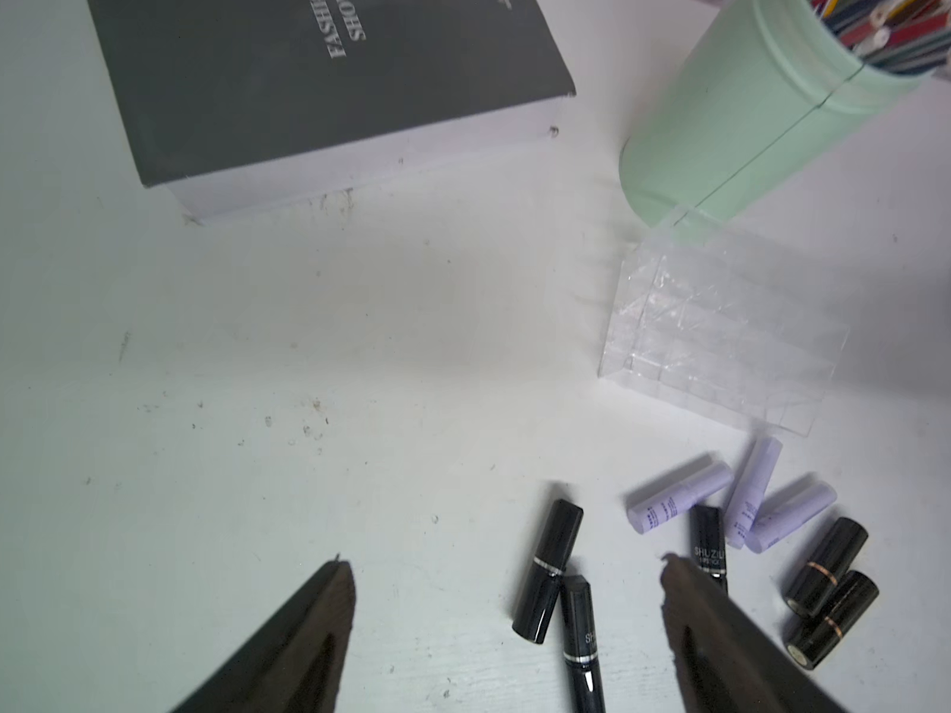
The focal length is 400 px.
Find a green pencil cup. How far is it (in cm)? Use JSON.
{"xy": [769, 92], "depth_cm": 20.4}
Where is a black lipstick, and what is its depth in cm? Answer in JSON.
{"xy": [559, 533], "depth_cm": 24.3}
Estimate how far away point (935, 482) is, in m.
0.344
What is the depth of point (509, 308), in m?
0.283
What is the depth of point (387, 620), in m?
0.228
